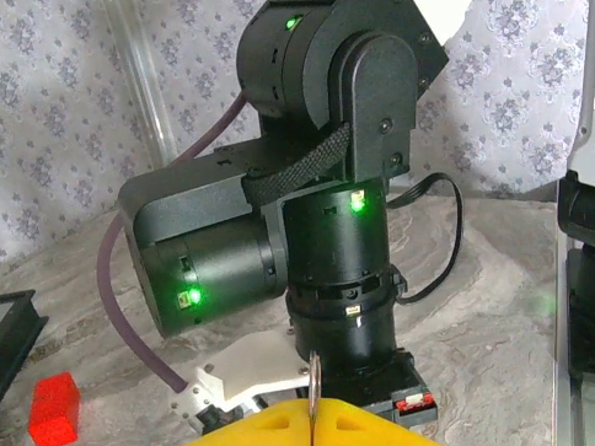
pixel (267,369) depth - 10 inches
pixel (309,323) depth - 10 inches
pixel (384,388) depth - 10 inches
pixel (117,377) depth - 18 inches
